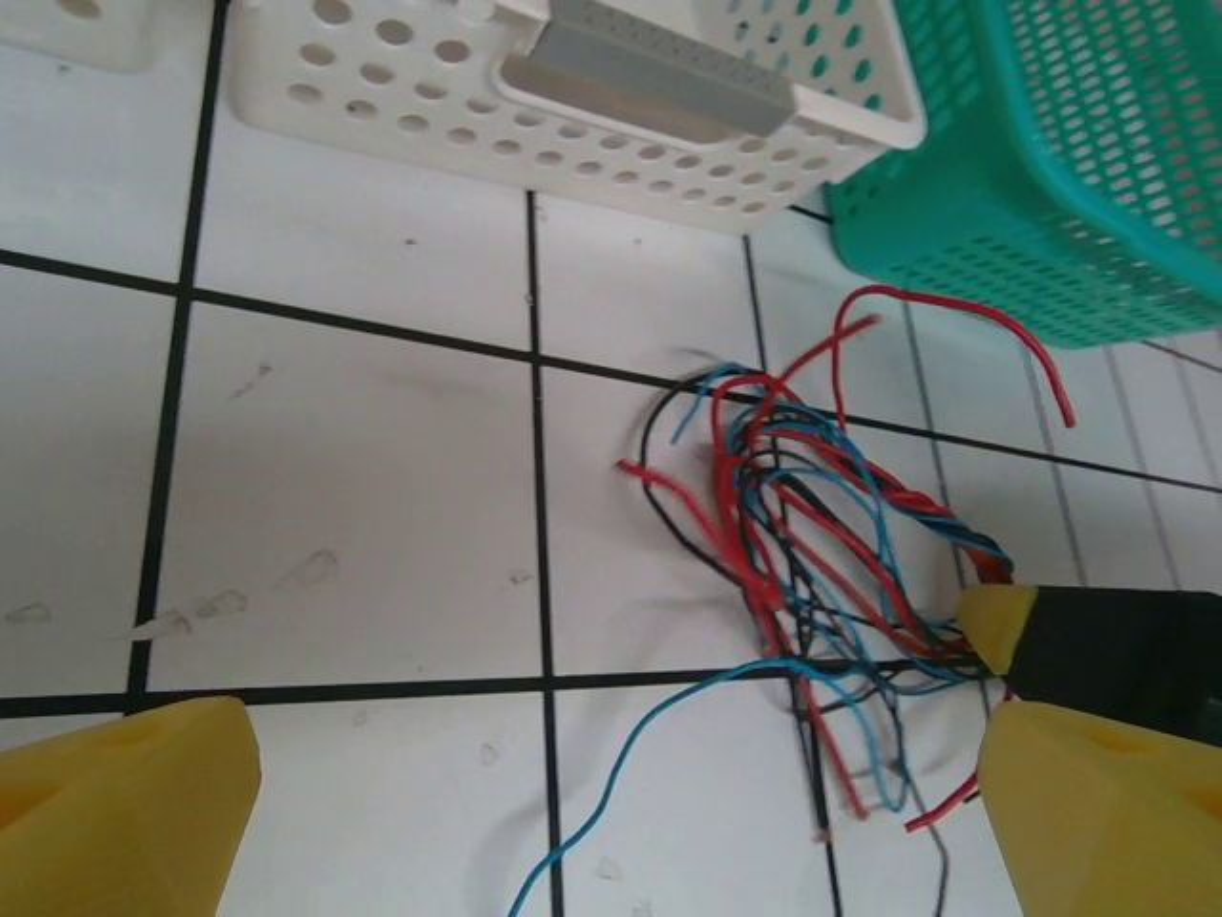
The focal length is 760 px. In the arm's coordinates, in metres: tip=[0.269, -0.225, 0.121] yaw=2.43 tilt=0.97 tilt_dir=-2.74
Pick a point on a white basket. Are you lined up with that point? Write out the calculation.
White basket: pixel (413, 81)
Spot straight below the gripper: (364, 747)
Gap right in the picture: about -0.021 m (measured in the arm's xy plane; from this camera angle, the point appears right of the landing spot)
Gap up in the picture: about 0.163 m
Picture right, in the arm's axes = (cos(yaw), sin(yaw)) = (cos(2.43), sin(2.43)) = (-0.757, 0.653)
Picture up, in the arm's axes = (-sin(yaw), cos(yaw)) = (-0.653, -0.757)
Move = gap right * picture right + gap up * picture up = -0.021 * (-0.757, 0.653) + 0.163 * (-0.653, -0.757) = (-0.091, -0.137) m
Goal = tip + move = (0.269, -0.225) + (-0.091, -0.137) = (0.178, -0.362) m
Distance to move = sqrt((-0.091)^2 + (-0.137)^2) = 0.164 m
Lined up (within 0.02 m)? 0.164 >= 0.02, so no
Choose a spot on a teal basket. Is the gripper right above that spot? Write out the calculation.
Teal basket: pixel (1058, 199)
Spot straight below the gripper: (364, 747)
Gap right in the picture: about 0.170 m
Gap up in the picture: about 0.165 m
Picture right, in the arm's axes = (cos(yaw), sin(yaw)) = (cos(2.43), sin(2.43)) = (-0.757, 0.653)
Picture up, in the arm's axes = (-sin(yaw), cos(yaw)) = (-0.653, -0.757)
Move = gap right * picture right + gap up * picture up = 0.170 * (-0.757, 0.653) + 0.165 * (-0.653, -0.757) = (-0.236, -0.014) m
Goal = tip + move = (0.269, -0.225) + (-0.236, -0.014) = (0.033, -0.239) m
Distance to move = sqrt((-0.236)^2 + (-0.014)^2) = 0.236 m
Lined up (within 0.02 m)? 0.236 >= 0.02, so no
